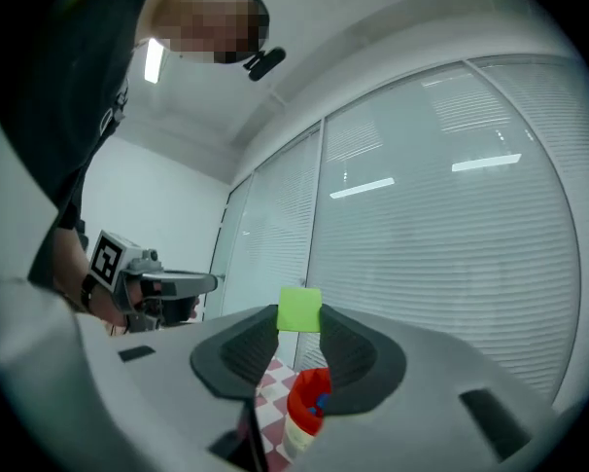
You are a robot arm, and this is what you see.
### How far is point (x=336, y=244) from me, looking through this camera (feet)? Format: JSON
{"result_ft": 2.1}

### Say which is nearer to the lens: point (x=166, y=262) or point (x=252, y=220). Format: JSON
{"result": "point (x=252, y=220)"}

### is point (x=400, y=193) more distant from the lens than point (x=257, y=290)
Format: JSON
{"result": false}

